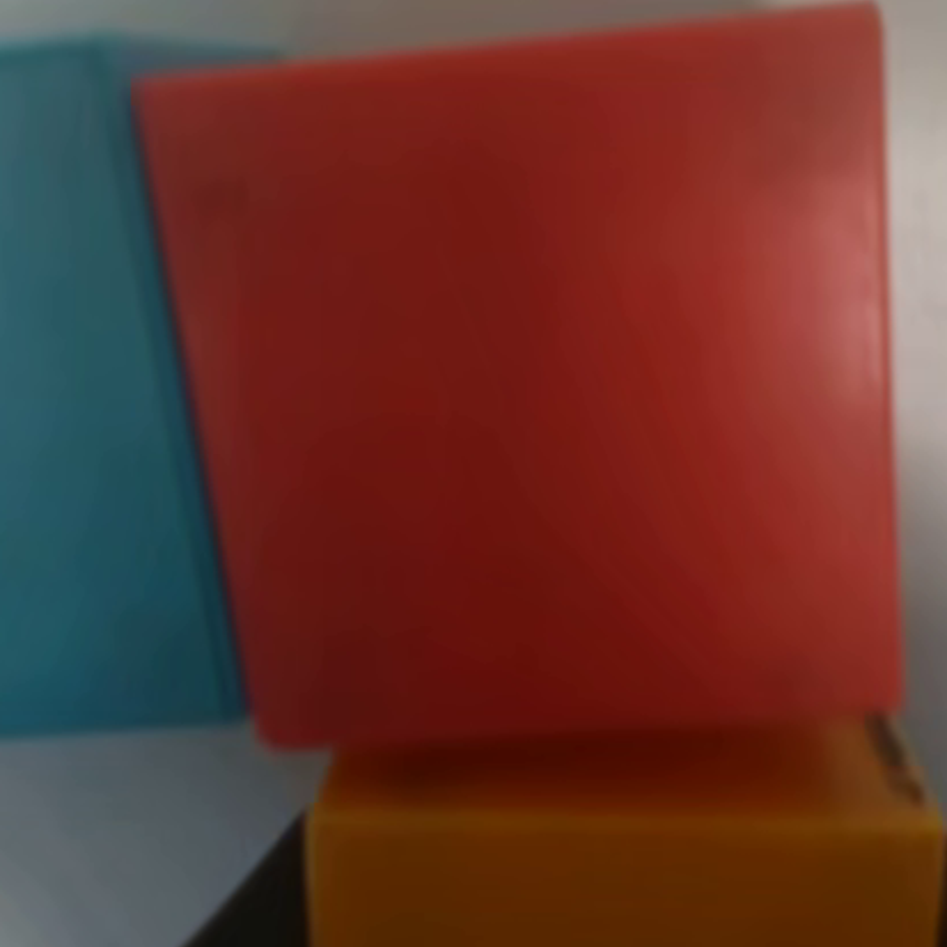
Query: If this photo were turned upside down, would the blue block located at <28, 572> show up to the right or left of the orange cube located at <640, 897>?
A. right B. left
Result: A
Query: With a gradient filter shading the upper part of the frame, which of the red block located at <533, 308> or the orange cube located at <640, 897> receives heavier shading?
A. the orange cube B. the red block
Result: B
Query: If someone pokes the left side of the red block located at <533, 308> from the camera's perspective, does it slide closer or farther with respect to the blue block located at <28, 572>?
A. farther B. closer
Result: A
